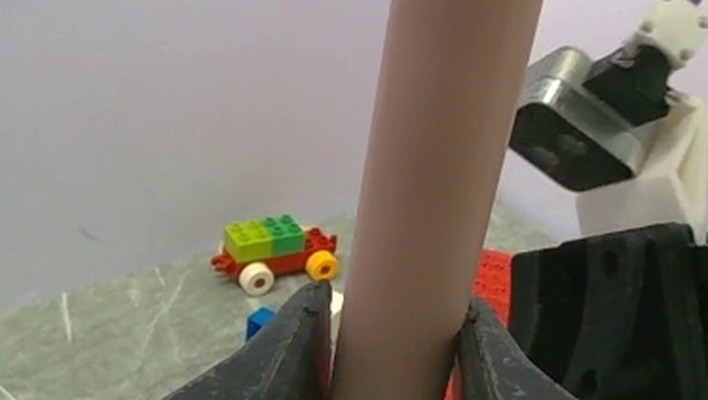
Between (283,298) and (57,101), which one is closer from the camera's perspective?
(57,101)

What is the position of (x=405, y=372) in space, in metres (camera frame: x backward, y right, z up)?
(-0.125, 0.008, -0.026)

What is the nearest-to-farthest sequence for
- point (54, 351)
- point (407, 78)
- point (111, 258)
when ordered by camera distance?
1. point (407, 78)
2. point (54, 351)
3. point (111, 258)

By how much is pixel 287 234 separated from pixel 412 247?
61.9cm

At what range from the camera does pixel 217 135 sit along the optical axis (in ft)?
2.378

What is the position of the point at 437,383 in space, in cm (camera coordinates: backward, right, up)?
(-12.8, 1.3, -2.9)

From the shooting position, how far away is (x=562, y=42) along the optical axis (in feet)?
2.881

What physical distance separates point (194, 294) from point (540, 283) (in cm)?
50.4

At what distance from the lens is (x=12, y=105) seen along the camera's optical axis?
609mm

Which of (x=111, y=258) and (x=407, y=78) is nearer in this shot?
(x=407, y=78)

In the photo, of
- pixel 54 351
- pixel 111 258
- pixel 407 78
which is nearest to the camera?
pixel 407 78

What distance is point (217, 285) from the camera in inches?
28.55

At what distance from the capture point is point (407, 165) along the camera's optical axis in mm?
110

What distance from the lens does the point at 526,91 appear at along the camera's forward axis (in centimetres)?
25.1

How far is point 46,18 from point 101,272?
0.220 m

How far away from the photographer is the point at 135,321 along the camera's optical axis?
670 mm

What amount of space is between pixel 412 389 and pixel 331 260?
0.622 meters

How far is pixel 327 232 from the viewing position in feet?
2.731

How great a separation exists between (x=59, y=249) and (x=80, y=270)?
1.12 inches

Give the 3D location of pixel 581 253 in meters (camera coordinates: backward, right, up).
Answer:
(-0.247, 0.071, -0.016)

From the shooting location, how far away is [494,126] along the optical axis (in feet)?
0.353

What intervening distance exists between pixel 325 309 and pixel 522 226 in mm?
798
